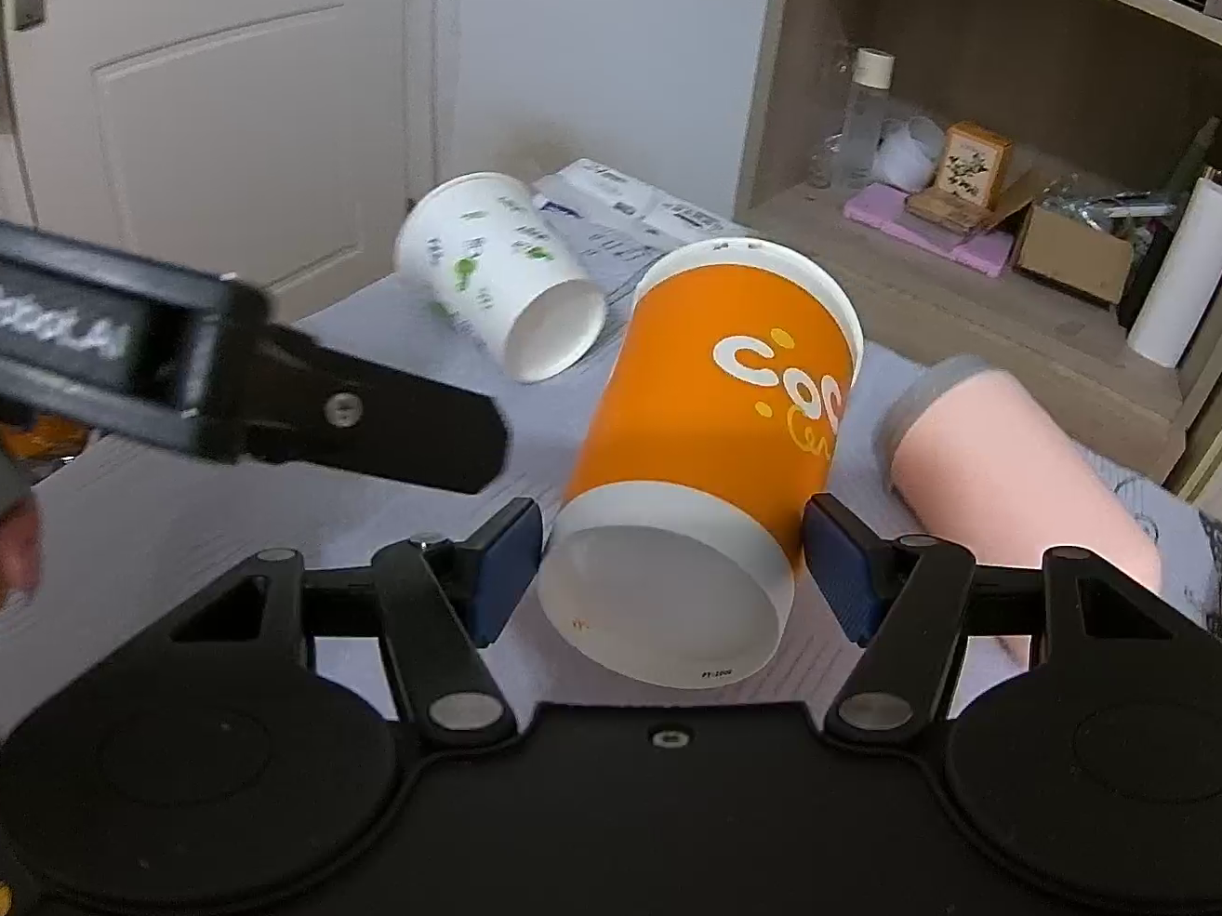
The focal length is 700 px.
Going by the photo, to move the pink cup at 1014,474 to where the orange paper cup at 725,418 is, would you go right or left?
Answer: left
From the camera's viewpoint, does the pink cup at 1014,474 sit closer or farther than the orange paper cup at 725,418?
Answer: farther
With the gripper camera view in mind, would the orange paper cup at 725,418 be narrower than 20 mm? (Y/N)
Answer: N.
